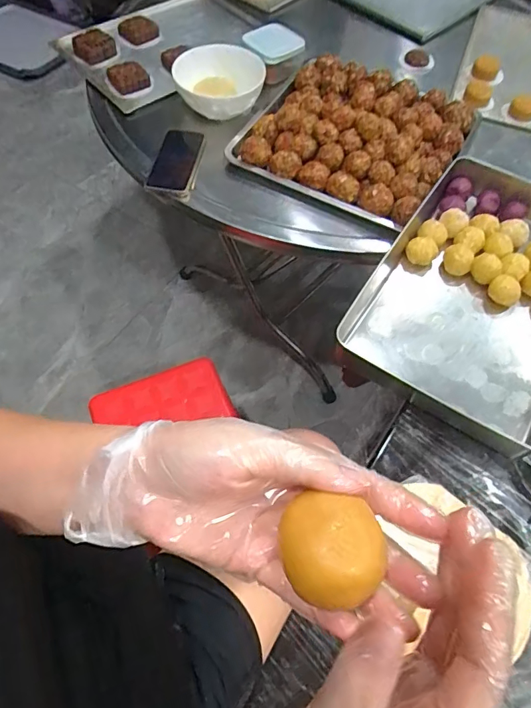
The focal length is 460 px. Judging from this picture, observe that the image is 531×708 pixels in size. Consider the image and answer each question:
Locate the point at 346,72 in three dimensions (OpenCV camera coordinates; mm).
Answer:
(167, -580, 947)

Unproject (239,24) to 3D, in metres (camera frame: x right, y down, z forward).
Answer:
(-0.065, -0.842, 1.176)

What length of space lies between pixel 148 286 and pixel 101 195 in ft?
1.753

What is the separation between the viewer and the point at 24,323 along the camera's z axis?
163.9cm

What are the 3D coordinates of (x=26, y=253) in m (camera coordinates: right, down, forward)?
(-0.934, -0.394, 1.802)

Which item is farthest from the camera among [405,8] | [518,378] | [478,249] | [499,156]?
[405,8]

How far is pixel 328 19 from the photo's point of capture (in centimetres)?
126.0

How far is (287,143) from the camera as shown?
2.758 feet

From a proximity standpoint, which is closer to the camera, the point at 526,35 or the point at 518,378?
the point at 518,378

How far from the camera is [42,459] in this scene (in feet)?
0.854

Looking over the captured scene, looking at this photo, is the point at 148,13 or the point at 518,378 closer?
the point at 518,378

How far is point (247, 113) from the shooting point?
0.914 metres

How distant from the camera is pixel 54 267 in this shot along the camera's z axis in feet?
5.740

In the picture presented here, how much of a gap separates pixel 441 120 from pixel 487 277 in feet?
1.142

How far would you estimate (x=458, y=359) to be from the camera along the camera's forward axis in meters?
0.657

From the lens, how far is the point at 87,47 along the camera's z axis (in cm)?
100.8

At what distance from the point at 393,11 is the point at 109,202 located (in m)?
1.200

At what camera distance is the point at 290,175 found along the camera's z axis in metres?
0.828

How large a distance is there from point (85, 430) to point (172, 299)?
1.436 meters

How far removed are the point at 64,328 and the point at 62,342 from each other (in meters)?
0.051

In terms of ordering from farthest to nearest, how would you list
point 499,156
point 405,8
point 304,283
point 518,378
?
point 304,283 → point 405,8 → point 499,156 → point 518,378

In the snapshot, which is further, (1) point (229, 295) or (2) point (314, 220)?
(1) point (229, 295)

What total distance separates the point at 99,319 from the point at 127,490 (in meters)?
1.510
